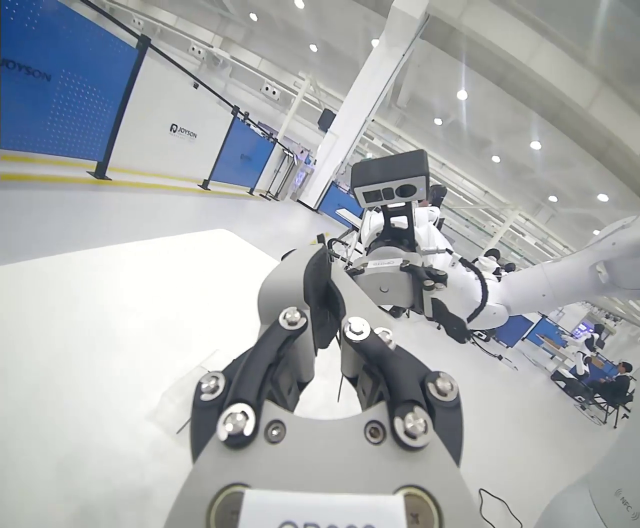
Tell me which of pixel (x=99, y=140) and pixel (x=310, y=308) is more distant from the lens. Tell me briefly. Answer: That's pixel (x=99, y=140).
Estimate depth: pixel (x=500, y=48). Tell me briefly. Answer: Roughly 2.85 m from the viewpoint.
between pixel (x=529, y=410) and pixel (x=220, y=312) which is further from camera
Tell me briefly. Answer: The more distant is pixel (x=529, y=410).
